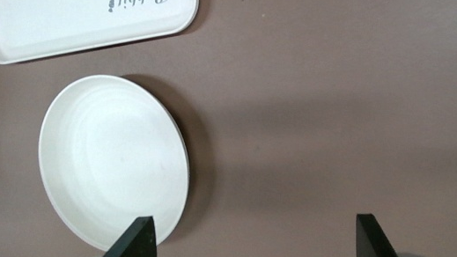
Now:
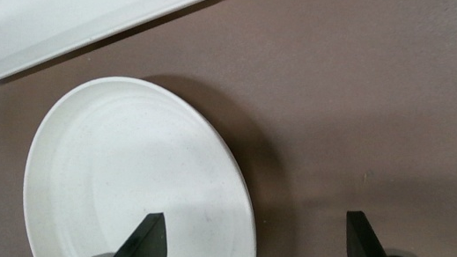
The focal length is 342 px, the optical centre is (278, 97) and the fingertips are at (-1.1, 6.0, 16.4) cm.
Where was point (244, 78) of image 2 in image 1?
[191, 84]
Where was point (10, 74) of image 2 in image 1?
[27, 60]
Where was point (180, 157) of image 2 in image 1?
[148, 128]
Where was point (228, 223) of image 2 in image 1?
[174, 171]
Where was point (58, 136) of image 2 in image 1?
[64, 108]
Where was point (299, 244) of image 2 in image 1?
[216, 186]
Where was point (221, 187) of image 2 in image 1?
[172, 150]
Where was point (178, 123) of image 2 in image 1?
[148, 107]
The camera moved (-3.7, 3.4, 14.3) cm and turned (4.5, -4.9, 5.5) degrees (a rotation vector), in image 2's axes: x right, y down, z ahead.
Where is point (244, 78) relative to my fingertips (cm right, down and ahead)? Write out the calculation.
Same point in image 1: (191, 84)
Lens distortion: small
Without the rotation = (191, 84) rotated by (-4.5, 4.9, -5.5) degrees = (222, 118)
Shift in y = 118 - 78 = 40 px
Pixels from centre = 118 - 97 = 21 px
Depth = (focal length · move down - pixels from centre · move ahead) / shift = (342 · 3.4 - 21 · 14.3) / 40 = (1162.8 - 300.3) / 40 = 862.5 / 40 = 21.6 cm
Right of the camera = (x - centre x) · depth / focal length = (244 - 278) · 21.6 / 342 = -2.1 cm
Down from the camera = (y - centre y) · depth / focal length = (78 - 97) · 21.6 / 342 = -1.2 cm
Offset = (right, down, depth) - fingertips = (-2.1, -1.2, 21.6) - (-1.1, 6.0, 16.4) = (-1.0, -7.2, 5.2) cm
Would closing now pinch that exact spot? no
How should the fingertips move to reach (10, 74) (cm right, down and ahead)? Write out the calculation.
Same point in image 1: (27, 60)
Lens distortion: small
Without the rotation = (27, 60) rotated by (-4.5, 4.9, -5.5) degrees = (69, 110)
Shift in x = 69 - 10 = 59 px
Pixels from centre = 69 - 278 = -209 px
Depth = (focal length · move right - pixels from centre · move ahead) / shift = (342 · (-3.7) - (-209) · 14.3) / 59 = (-1265.4 - (-2988.7)) / 59 = 1723.3 / 59 = 29.2 cm
Right of the camera ≈ -23.2 cm
Down from the camera ≈ -2.0 cm
Offset = (right, down, depth) - fingertips = (-23.2, -2.0, 29.2) - (-1.1, 6.0, 16.4) = (-22.1, -8.0, 12.8) cm
Would closing now pinch that exact spot? no
